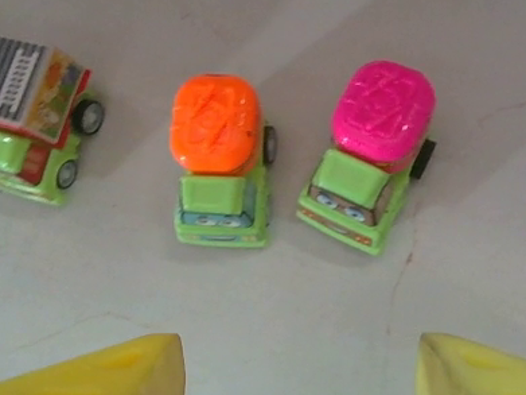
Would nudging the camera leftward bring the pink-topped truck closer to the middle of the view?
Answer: no
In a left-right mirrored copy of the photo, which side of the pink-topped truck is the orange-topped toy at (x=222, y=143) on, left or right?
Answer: right
